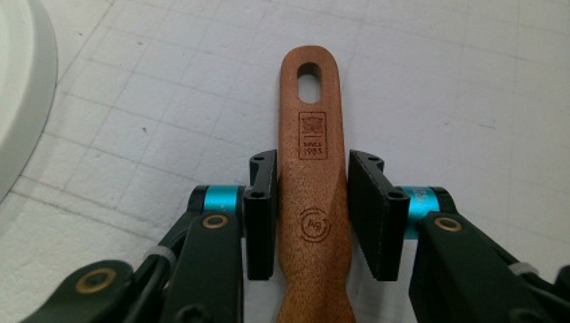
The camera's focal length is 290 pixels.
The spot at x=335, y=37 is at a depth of 139 mm.
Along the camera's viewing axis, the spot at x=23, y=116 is 119 mm out.
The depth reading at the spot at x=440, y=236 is 62 mm.
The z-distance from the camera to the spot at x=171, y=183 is 116 mm.
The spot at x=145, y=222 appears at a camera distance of 111 mm.
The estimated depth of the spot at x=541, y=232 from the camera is 107 mm.
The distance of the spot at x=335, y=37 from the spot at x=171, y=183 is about 100 mm.
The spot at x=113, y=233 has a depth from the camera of 109 mm.
